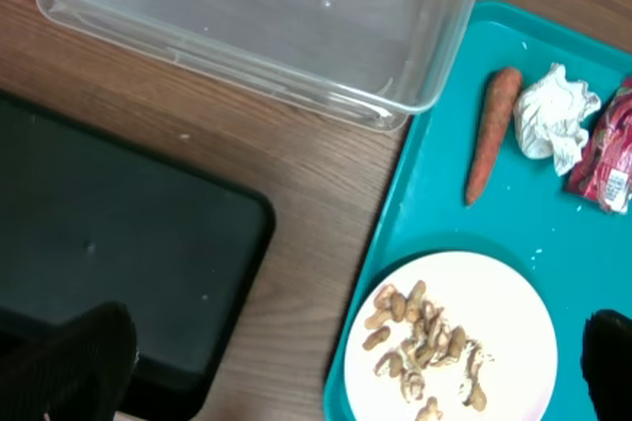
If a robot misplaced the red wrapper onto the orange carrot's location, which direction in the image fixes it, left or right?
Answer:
right
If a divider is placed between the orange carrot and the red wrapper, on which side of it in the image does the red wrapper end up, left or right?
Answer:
right
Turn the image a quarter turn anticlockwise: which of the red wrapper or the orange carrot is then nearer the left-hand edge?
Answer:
the orange carrot
